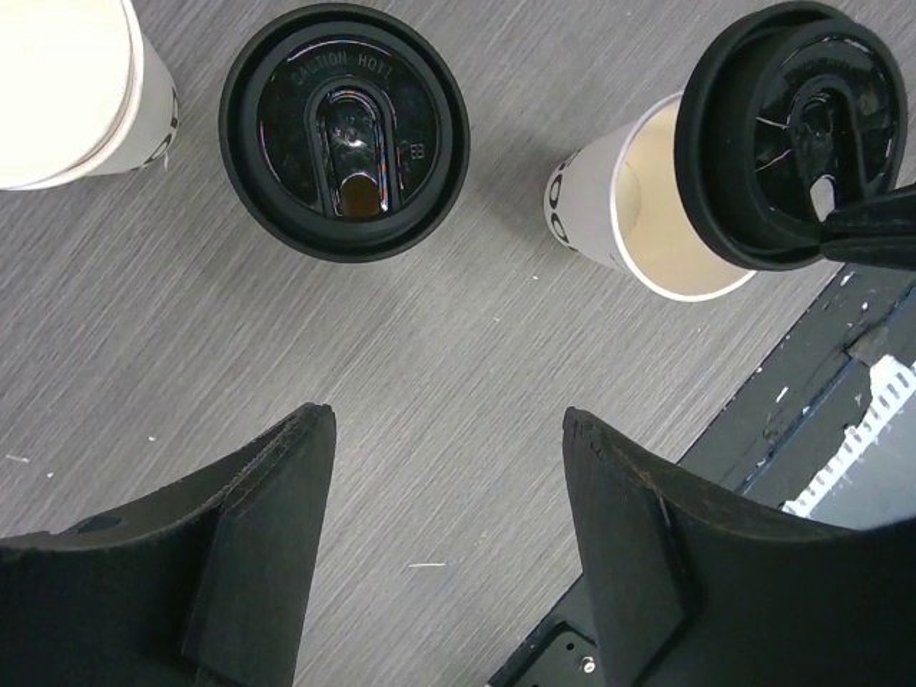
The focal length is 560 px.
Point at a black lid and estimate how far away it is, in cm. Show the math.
Position in the image: (345, 129)
Edges: (221, 133), (468, 133)
Apparent size = 468 − 221 = 247 px
Actual size ≈ 8.6 cm
Depth = focal length × actual size / apparent size = 560 × 8.6 / 247 = 19.5 cm
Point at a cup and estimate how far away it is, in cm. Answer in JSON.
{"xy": [611, 199], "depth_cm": 22.8}
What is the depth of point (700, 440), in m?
0.40
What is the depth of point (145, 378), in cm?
30.6
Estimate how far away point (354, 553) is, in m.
0.36
